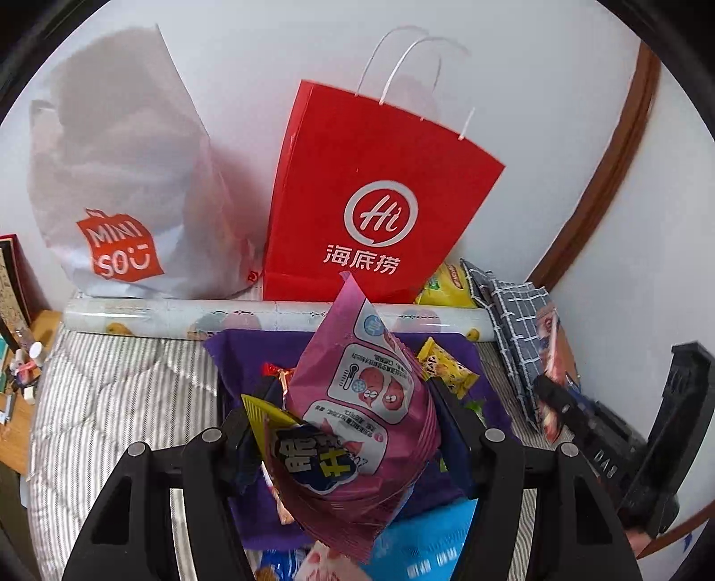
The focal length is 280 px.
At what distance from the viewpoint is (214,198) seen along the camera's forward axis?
0.235 m

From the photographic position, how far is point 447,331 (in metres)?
0.386

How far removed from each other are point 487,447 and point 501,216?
0.546 meters

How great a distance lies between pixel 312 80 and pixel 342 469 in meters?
0.384

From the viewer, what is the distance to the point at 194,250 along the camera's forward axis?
23.4 cm

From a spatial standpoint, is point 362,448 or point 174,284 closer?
point 362,448

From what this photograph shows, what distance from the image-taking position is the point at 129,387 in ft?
0.683

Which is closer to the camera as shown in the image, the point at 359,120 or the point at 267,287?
the point at 359,120

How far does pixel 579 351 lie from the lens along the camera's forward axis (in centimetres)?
52.2

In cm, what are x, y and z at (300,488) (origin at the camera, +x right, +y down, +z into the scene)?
(-1.8, 6.3, 8.1)

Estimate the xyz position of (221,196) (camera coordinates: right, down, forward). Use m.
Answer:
(-0.141, -0.123, 0.255)

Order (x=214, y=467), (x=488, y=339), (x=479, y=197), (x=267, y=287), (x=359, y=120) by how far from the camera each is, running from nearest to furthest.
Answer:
1. (x=214, y=467)
2. (x=359, y=120)
3. (x=479, y=197)
4. (x=267, y=287)
5. (x=488, y=339)

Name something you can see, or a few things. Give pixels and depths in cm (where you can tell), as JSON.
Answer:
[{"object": "white plastic bag", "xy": [121, 188]}, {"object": "puffy pink bag", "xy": [358, 429], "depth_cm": 8.7}, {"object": "striped bed", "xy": [112, 402]}, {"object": "red paper bag", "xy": [380, 197], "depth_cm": 27.2}, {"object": "yellow packet", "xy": [445, 367], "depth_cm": 31.5}]

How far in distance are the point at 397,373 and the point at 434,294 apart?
35.3cm

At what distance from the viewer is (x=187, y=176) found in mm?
181

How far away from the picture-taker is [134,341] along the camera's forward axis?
0.241 metres

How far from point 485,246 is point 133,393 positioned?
65.5 cm

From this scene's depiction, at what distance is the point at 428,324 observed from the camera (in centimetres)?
37.2
